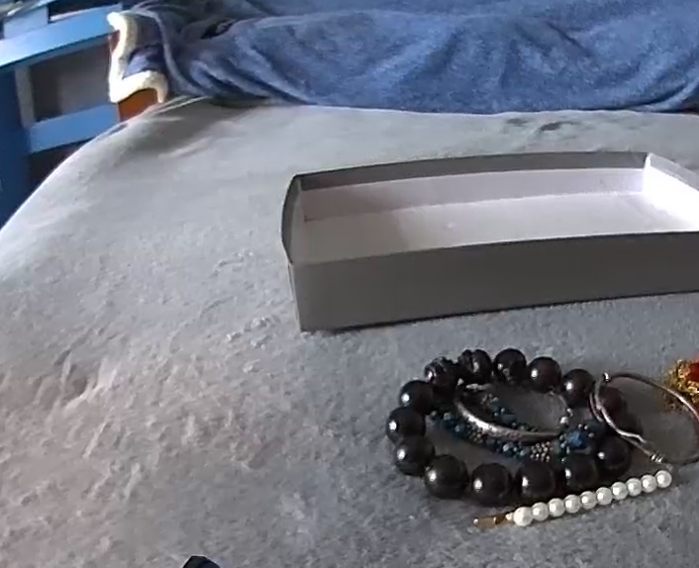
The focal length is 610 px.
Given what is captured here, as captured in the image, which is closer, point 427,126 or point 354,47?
point 427,126

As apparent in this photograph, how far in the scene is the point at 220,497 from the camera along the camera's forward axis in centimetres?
19.8

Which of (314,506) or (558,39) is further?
(558,39)

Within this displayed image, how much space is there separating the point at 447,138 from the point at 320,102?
44.7 centimetres

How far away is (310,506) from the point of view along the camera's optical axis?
18.9 centimetres

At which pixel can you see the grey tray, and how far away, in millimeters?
(537, 268), 287 millimeters

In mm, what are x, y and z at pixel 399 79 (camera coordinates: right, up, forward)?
(77, 372, 1063)

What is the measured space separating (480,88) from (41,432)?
0.976 meters

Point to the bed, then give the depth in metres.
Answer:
(180,488), 0.203 metres

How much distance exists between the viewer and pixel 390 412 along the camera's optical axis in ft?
0.767

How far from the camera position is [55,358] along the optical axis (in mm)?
307

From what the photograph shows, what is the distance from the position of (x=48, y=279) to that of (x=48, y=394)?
154 millimetres

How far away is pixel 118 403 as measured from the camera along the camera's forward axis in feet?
0.861

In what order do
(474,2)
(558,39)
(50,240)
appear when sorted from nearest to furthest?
(50,240)
(558,39)
(474,2)

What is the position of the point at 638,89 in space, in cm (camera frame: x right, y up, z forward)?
(50.2, 37.6, 98.8)

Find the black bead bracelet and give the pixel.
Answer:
[492,426]

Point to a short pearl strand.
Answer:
(581, 501)

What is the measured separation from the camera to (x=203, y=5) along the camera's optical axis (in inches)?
50.42

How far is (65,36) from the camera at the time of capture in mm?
1371

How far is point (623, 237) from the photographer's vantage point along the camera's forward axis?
0.282 metres

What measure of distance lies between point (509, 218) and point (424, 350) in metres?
0.186
